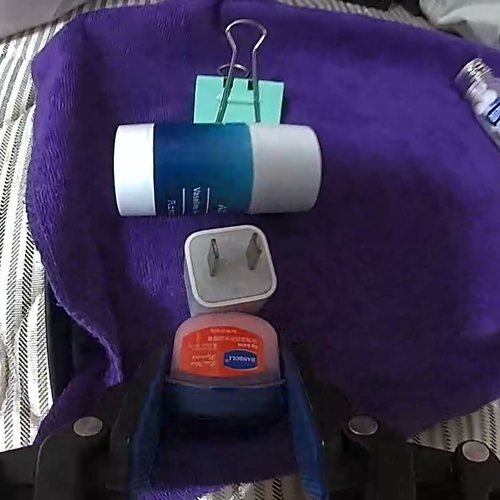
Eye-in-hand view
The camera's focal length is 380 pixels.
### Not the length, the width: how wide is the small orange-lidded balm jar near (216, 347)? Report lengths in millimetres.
32 mm

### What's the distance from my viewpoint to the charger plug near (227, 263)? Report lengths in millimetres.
121 mm

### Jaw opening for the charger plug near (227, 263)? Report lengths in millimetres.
29 mm

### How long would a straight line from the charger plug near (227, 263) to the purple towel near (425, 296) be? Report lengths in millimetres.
97 mm

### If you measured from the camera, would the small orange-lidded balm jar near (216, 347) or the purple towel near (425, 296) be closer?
The small orange-lidded balm jar

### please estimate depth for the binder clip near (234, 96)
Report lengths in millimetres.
166 mm

